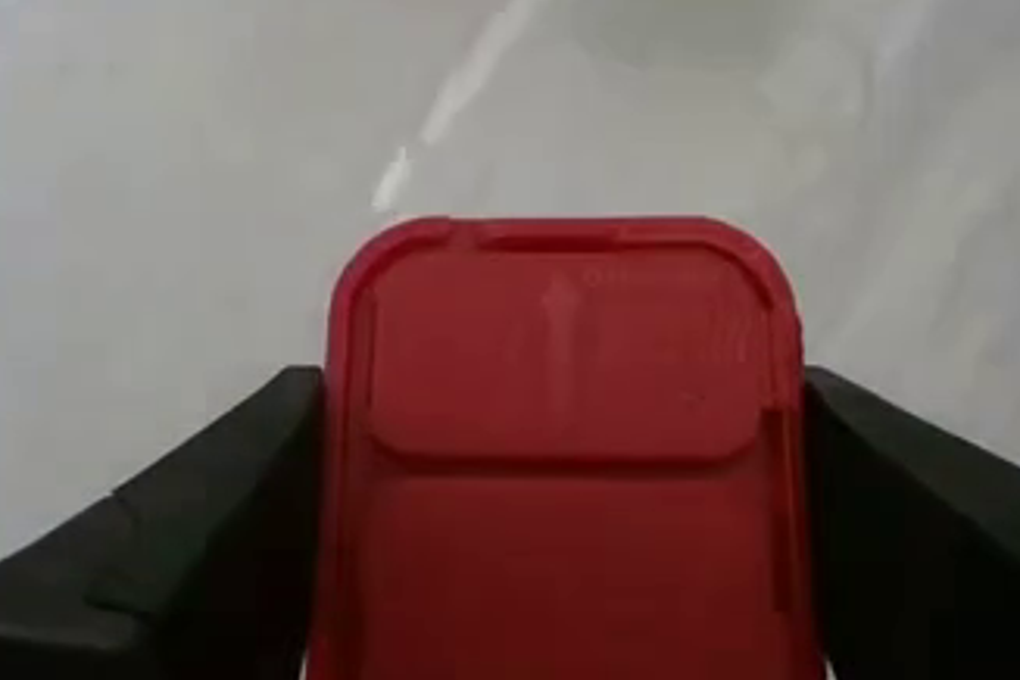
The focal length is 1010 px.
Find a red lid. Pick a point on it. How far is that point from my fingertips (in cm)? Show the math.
Where the fingertips would meet: at (557, 410), depth ≈ 11.0 cm
Red lid: at (563, 628), depth ≈ 8.7 cm
Ahead = object depth - fingertip depth = 8.7 - 11.0 = -2.3 cm
Right of the fingertips ≈ -0.2 cm
Down from the fingertips ≈ 1.5 cm
Distance = sqrt(ahead^2 + right^2 + down^2) = sqrt((-2.3)^2 + (-0.2)^2 + 1.5^2) = 2.8 cm
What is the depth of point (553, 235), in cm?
10.0
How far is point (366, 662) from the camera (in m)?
0.087
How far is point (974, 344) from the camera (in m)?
0.275
